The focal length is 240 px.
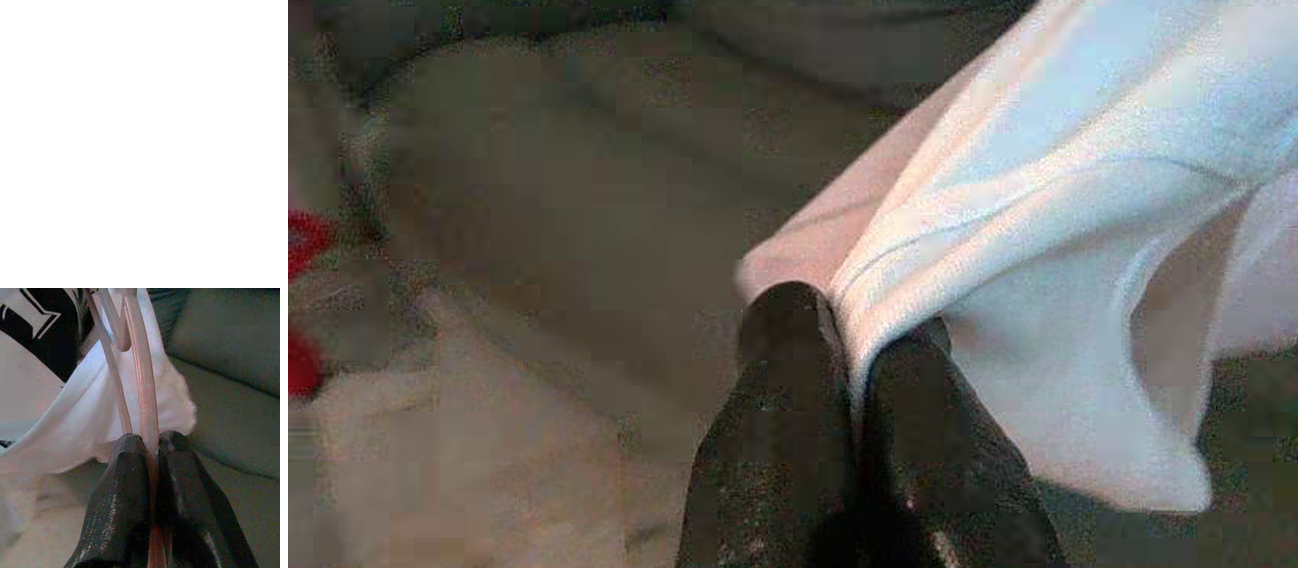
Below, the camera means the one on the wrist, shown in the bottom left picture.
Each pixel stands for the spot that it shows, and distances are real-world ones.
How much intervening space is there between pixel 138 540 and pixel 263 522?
0.378 m

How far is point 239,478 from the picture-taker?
16.73 inches

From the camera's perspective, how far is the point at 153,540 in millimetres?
76

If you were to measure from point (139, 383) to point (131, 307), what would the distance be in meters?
0.030

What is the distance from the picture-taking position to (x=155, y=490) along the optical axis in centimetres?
7.9

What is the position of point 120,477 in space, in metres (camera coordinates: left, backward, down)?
(0.006, -0.065, 0.014)

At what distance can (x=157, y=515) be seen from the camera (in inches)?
3.02

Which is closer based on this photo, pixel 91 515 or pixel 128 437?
pixel 91 515

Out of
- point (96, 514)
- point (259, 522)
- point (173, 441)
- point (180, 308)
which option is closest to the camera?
point (96, 514)

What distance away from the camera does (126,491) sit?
0.062m

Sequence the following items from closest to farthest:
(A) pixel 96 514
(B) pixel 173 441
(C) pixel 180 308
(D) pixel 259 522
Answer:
(A) pixel 96 514
(B) pixel 173 441
(D) pixel 259 522
(C) pixel 180 308

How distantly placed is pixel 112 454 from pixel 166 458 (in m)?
0.018

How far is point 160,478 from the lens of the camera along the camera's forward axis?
0.076 meters

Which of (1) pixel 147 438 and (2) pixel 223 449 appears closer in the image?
(1) pixel 147 438

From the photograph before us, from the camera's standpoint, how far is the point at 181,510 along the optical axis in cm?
6.0

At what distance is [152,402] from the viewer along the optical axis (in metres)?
0.088

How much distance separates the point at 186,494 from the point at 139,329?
6.2cm

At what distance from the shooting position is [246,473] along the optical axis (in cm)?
43.9

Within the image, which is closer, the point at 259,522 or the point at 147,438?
the point at 147,438

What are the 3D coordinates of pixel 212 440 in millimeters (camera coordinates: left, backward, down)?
(-152, -493, 26)

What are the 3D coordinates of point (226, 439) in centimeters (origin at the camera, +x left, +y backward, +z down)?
(-17.9, -49.1, 2.5)

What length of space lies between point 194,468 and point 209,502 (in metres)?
0.011
